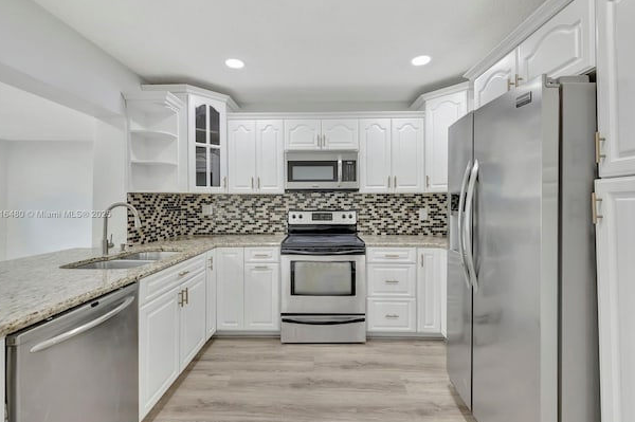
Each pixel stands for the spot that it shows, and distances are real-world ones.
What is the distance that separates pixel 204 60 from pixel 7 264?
6.22 feet

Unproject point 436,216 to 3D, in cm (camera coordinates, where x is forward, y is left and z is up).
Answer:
(347, -133, -6)

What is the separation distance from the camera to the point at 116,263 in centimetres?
216

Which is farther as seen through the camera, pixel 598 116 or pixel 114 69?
pixel 114 69

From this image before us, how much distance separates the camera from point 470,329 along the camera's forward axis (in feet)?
5.58

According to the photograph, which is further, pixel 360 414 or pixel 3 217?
pixel 3 217

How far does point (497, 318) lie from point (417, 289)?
4.74 feet

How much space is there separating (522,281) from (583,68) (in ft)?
2.88

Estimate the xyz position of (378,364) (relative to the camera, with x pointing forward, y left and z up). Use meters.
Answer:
(2.42, -0.48, -1.20)

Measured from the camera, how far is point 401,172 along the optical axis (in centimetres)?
320

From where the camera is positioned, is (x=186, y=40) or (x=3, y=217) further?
(x=3, y=217)

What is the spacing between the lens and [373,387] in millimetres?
2093

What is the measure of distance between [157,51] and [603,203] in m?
2.80

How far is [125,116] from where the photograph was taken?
2.64 m

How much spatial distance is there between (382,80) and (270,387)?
2.72 meters

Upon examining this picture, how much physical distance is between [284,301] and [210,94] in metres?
2.10

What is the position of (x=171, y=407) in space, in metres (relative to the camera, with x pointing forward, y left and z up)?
(1.86, 0.88, -1.20)

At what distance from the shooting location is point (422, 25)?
205 cm

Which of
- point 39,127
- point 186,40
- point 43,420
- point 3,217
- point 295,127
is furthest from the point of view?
point 3,217

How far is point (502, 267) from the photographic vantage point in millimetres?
1398

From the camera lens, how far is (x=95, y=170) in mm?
2624

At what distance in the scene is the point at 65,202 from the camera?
20.7 feet

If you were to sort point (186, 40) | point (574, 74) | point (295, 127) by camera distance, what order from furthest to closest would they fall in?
point (295, 127)
point (186, 40)
point (574, 74)
